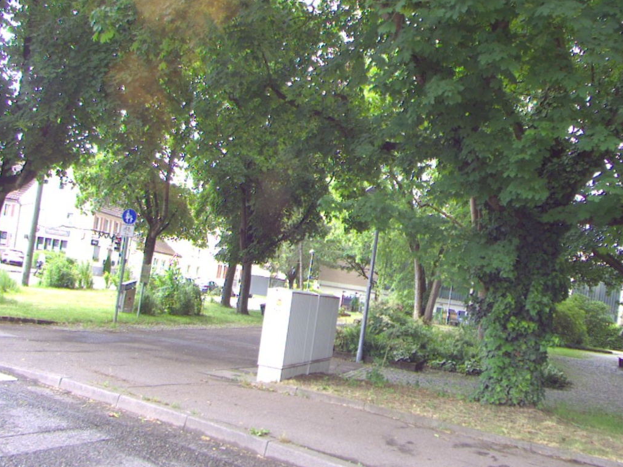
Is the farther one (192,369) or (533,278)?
(192,369)

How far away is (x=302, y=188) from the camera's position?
80.1 feet

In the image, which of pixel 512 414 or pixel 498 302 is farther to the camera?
pixel 498 302

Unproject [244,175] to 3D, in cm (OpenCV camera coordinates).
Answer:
(-261, -217, 2413)

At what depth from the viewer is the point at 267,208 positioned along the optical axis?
1020 inches

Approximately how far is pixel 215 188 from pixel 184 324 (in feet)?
21.2

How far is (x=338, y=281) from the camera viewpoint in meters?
72.7

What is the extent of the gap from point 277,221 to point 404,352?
13642 mm

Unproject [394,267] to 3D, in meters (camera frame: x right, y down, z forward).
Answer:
(6.39, 2.49, 45.73)

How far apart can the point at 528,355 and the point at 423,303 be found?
34528 millimetres

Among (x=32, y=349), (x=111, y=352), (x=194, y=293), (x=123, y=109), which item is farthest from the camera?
(x=194, y=293)

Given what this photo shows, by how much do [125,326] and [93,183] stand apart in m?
13.5

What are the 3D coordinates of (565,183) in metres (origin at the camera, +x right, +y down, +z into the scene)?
(3.57, -0.67, 8.30)

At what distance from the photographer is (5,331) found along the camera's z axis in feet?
36.9

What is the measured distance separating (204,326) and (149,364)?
10.2 m

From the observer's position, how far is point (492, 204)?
8.08 meters

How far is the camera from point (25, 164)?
1575 centimetres

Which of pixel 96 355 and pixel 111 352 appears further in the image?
pixel 111 352

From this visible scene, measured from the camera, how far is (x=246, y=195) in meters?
27.5

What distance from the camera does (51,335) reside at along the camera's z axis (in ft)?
38.4

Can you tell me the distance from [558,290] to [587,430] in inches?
76.1

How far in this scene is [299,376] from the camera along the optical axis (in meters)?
9.02

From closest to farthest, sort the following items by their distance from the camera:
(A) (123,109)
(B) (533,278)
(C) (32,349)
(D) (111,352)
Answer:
(B) (533,278)
(C) (32,349)
(D) (111,352)
(A) (123,109)
